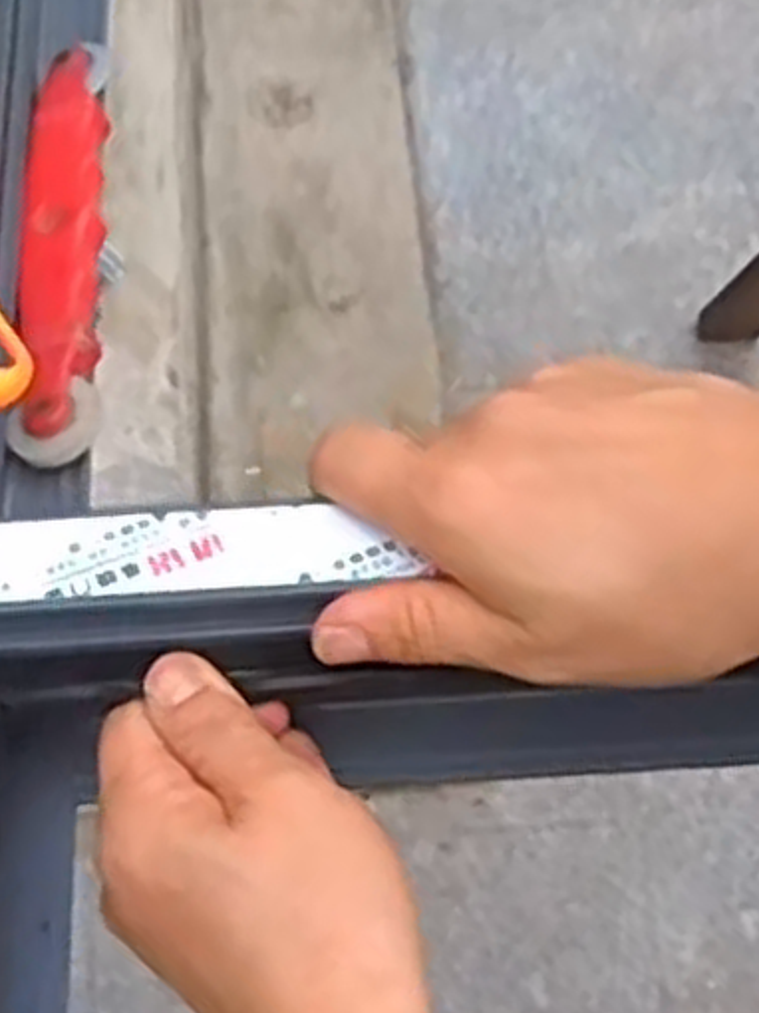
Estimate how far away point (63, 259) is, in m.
0.486
